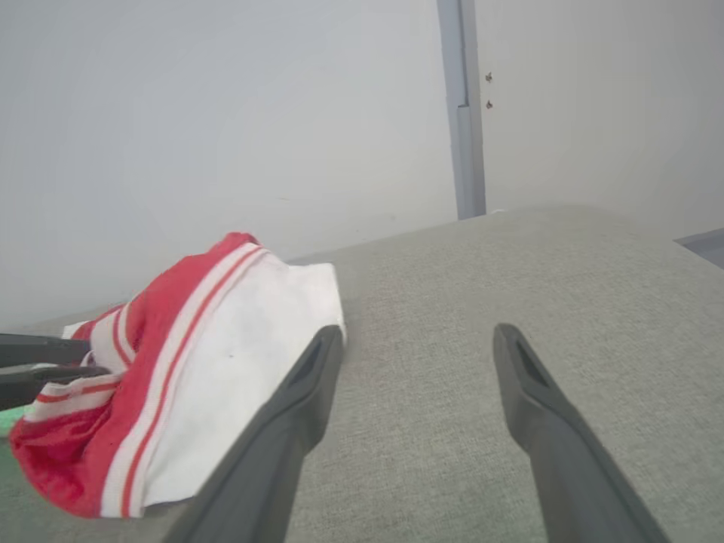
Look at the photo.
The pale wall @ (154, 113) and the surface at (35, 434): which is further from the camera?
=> pale wall @ (154, 113)
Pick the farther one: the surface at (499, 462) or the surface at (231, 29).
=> surface at (231, 29)
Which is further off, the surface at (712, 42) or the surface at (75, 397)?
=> surface at (712, 42)
